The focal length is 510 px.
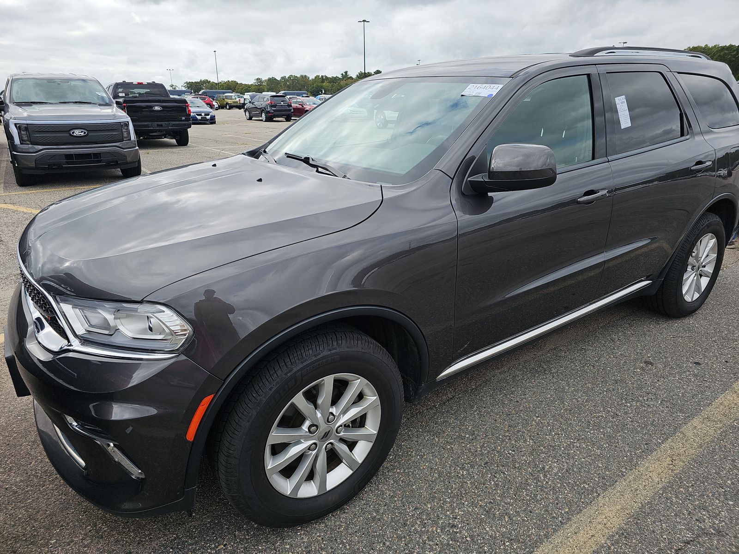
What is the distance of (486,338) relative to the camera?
2.40 meters

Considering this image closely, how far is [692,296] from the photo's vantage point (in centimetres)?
368

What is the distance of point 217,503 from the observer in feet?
6.75

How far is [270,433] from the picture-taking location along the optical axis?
173cm

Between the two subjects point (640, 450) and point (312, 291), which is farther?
point (640, 450)

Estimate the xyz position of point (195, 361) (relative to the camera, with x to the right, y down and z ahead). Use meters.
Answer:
(-0.53, 0.25, 1.54)

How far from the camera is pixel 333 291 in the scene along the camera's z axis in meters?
1.75

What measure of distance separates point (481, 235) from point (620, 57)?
65.1 inches

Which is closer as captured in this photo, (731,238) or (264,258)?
(264,258)

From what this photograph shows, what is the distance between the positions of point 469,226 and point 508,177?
249 millimetres

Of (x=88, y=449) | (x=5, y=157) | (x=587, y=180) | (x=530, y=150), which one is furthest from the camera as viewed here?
(x=5, y=157)

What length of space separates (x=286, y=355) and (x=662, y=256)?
8.68 ft

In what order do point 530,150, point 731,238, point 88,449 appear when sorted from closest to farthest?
point 88,449 < point 530,150 < point 731,238

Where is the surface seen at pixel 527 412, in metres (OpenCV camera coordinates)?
(0.83, 0.71, 2.67)

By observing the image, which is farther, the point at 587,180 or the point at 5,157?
the point at 5,157

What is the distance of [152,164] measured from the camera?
10.3 m

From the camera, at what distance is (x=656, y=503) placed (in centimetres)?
206

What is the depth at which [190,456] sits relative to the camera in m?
1.63

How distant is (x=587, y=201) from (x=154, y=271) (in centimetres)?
204

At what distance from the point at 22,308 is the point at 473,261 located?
1763mm

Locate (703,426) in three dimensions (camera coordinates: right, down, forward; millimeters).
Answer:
(1670, 750, 2545)

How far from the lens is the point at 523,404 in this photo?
2734 mm

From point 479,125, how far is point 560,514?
1644mm
